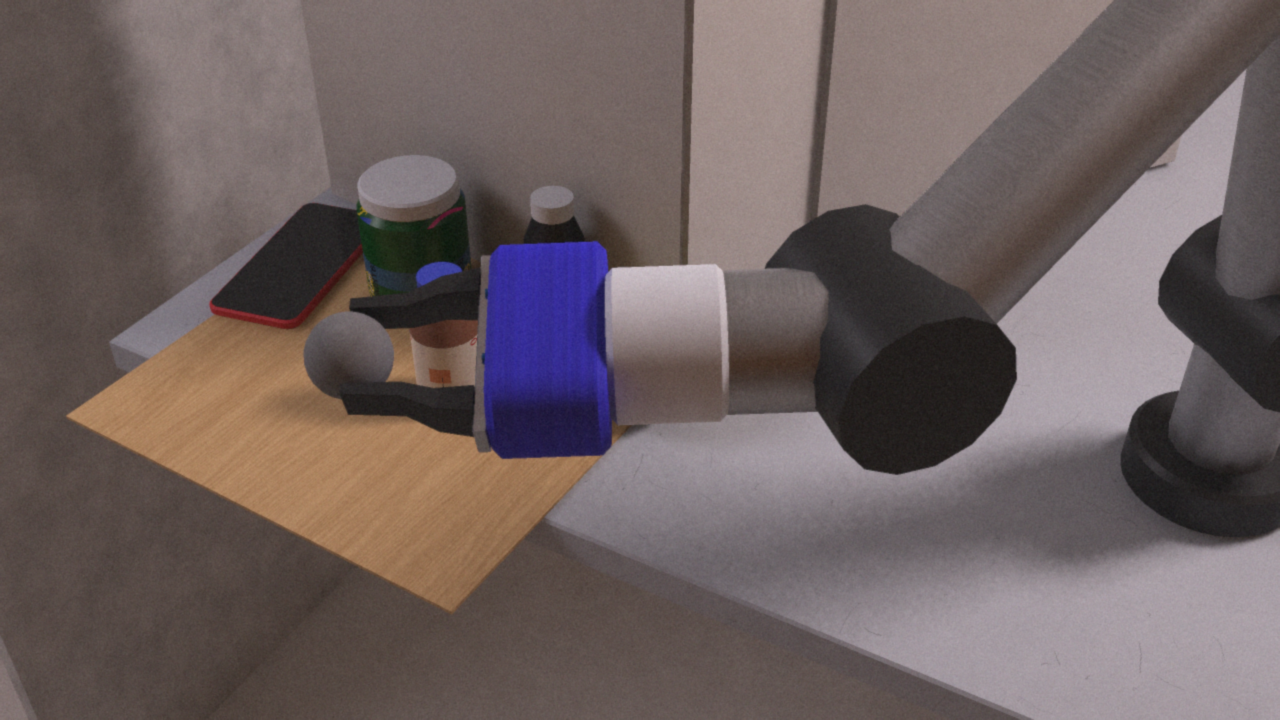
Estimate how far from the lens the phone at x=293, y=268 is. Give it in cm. 105.9
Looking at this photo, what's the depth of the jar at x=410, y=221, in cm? 96.9
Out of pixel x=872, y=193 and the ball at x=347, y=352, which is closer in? ball at x=347, y=352
